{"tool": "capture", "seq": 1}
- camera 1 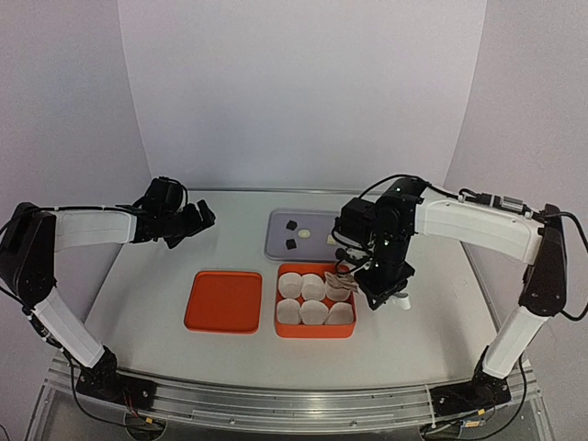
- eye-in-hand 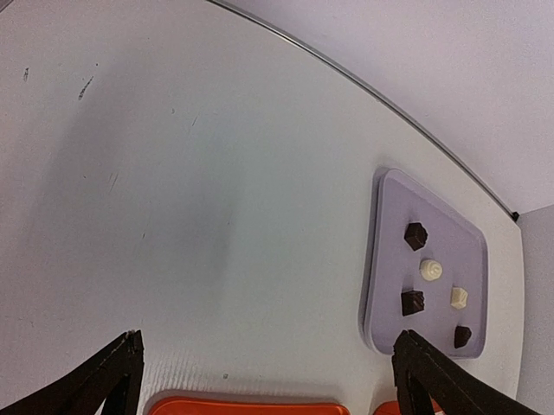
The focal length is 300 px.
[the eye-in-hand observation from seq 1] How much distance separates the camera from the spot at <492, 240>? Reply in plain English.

The depth of the spot at <492, 240> is 18.8 in.

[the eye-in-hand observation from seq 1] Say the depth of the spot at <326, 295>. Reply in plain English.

Relative to the camera, the spot at <326, 295> sits at a depth of 10.1 in.

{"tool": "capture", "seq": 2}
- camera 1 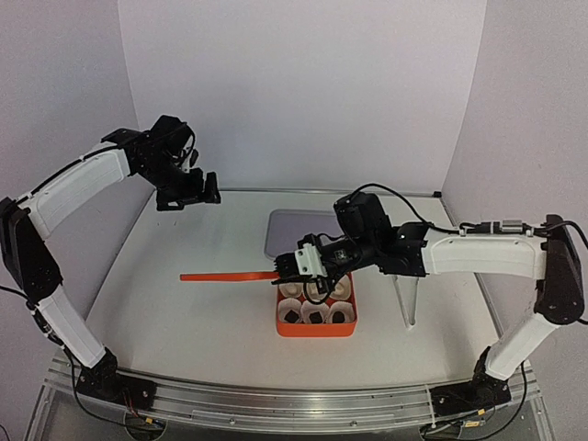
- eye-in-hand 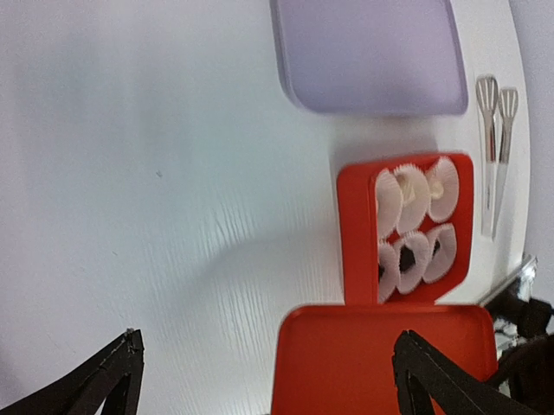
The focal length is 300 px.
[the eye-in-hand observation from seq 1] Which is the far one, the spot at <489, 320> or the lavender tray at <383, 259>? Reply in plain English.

Of the spot at <489, 320> and the lavender tray at <383, 259>, the one sitting further away is the spot at <489, 320>.

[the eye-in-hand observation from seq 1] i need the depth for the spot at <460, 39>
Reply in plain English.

In camera coordinates, the spot at <460, 39> has a depth of 11.8 in.

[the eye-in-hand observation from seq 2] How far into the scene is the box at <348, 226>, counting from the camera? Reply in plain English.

The box at <348, 226> has a depth from the camera of 11.9 in.

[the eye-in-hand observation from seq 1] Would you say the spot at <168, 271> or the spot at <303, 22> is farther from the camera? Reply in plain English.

Of the spot at <168, 271> and the spot at <303, 22>, the one with the larger depth is the spot at <303, 22>.

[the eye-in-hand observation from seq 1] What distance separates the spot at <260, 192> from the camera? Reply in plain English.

The spot at <260, 192> has a depth from the camera of 10.1 in.

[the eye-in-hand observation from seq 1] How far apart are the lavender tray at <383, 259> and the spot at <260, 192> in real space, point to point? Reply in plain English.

The real-world distance between the lavender tray at <383, 259> and the spot at <260, 192> is approximately 6.2 in.

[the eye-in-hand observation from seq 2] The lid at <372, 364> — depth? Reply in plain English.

The image puts the lid at <372, 364> at a depth of 7.2 in.

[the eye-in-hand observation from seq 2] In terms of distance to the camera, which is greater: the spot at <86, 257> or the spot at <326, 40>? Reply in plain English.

Ranking the spot at <86, 257> and the spot at <326, 40> by depth, the farther comes out as the spot at <326, 40>.

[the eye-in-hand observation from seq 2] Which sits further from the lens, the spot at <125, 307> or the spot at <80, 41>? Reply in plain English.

Between the spot at <125, 307> and the spot at <80, 41>, the one that lies farther from the camera is the spot at <125, 307>.

